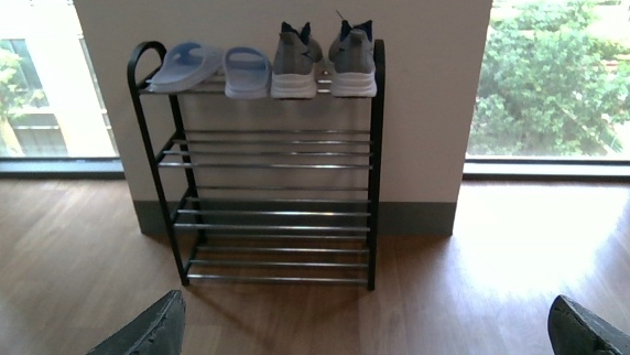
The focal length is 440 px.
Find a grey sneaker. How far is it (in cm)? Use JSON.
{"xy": [299, 64], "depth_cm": 82.2}
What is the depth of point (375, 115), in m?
0.903
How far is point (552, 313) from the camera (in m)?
0.100
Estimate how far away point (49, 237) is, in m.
1.279
